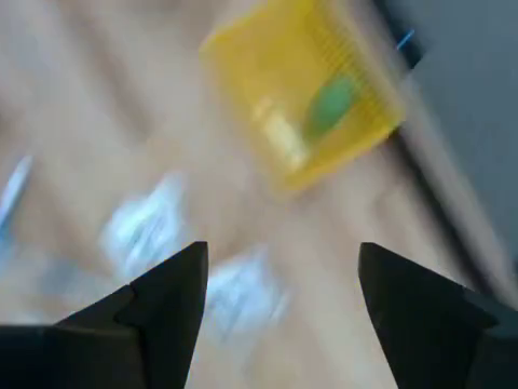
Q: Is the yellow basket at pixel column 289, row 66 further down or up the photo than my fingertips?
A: The yellow basket at pixel column 289, row 66 is further up in the photo.
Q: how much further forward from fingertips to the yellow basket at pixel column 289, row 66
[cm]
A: 28.4 centimeters more.
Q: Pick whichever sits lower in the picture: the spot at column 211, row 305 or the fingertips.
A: In the picture, the spot at column 211, row 305 appears lower than the fingertips.
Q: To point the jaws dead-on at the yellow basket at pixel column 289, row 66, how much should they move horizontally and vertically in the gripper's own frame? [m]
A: Move 0.029 meters right and 0.054 meters up.
